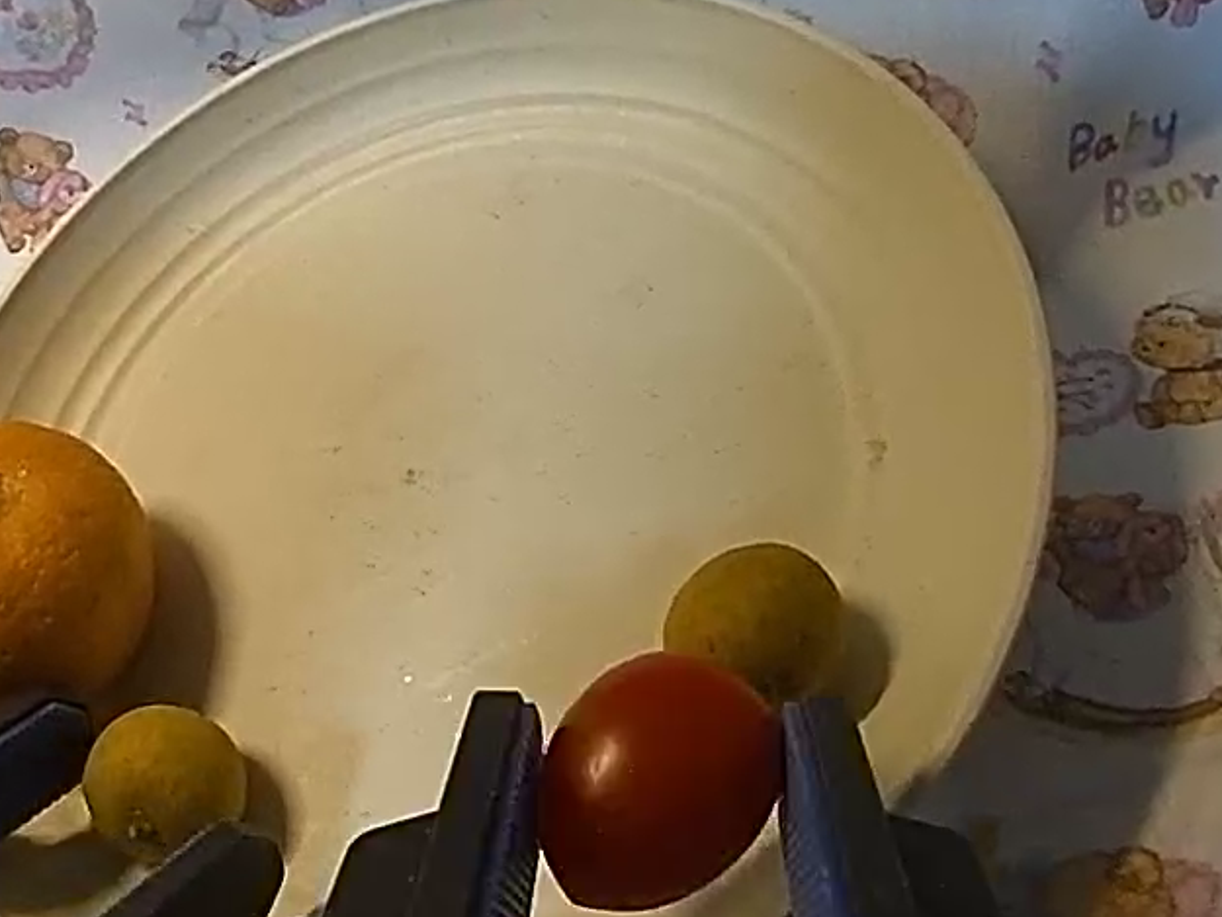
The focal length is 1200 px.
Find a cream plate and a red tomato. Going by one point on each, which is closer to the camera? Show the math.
Cream plate: at (513, 304), depth: about 20.5 cm
Red tomato: at (663, 761), depth: about 11.4 cm
Comparison: 11.4 < 20.5
Closer: red tomato
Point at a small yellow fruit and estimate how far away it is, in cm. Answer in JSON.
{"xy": [165, 771], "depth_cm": 15.3}
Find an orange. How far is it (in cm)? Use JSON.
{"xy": [12, 577], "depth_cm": 15.7}
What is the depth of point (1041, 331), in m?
0.154
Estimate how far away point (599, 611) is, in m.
0.172
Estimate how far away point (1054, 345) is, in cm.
21.3
